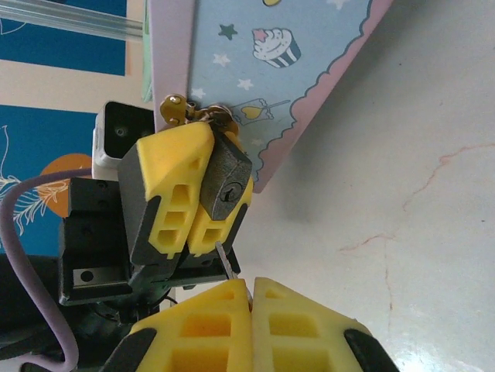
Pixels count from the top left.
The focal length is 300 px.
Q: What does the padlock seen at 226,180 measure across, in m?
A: ~0.021 metres
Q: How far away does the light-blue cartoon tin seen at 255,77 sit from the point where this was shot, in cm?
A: ~12.7 centimetres
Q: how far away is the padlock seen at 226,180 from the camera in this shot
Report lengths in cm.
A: ~12.8 centimetres
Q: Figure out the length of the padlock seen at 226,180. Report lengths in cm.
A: ~3.6 centimetres
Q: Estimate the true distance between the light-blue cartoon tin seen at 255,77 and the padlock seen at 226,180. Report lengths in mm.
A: ~45 millimetres
